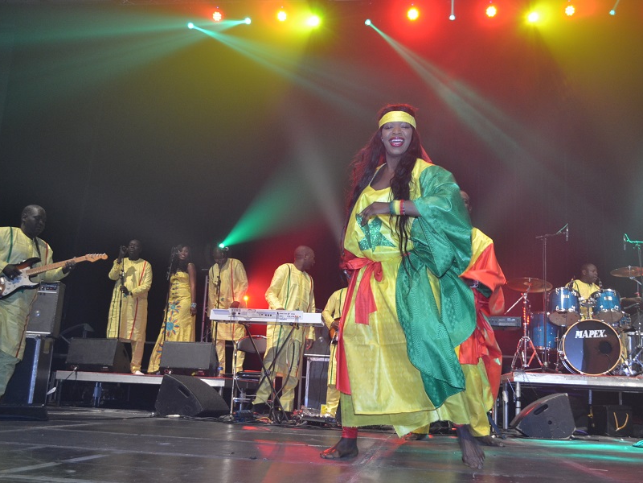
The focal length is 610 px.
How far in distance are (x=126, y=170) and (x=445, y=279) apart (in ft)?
29.1

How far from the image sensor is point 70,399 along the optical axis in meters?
9.24

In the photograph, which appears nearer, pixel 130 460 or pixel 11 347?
pixel 130 460

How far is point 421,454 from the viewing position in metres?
3.52

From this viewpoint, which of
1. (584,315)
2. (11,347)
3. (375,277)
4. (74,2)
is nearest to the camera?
(375,277)

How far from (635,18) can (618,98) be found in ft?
4.29

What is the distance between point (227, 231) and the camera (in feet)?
36.0

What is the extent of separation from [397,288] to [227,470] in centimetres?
115

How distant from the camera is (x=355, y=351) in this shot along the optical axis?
2967 millimetres

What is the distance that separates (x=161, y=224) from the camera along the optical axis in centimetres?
1092

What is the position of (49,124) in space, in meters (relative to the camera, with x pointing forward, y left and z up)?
(9.99, 4.43, 1.90)

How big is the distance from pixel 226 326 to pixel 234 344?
39.2 inches

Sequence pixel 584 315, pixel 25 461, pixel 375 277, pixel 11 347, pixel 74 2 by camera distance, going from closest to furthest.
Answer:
pixel 25 461, pixel 375 277, pixel 11 347, pixel 584 315, pixel 74 2

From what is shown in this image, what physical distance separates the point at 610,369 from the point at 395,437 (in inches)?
144

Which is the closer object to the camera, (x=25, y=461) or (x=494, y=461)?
(x=25, y=461)

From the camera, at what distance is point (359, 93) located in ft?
34.9

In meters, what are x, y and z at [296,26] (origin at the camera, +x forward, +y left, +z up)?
(10.30, 0.41, 3.65)

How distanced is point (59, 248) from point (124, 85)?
303 centimetres

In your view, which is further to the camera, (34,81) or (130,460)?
(34,81)

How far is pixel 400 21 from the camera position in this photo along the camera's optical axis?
9.96 metres

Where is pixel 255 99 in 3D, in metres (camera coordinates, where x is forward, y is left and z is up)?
(10.90, 1.19, 2.54)

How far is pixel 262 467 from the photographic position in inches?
99.4

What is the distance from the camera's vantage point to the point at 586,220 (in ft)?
34.0
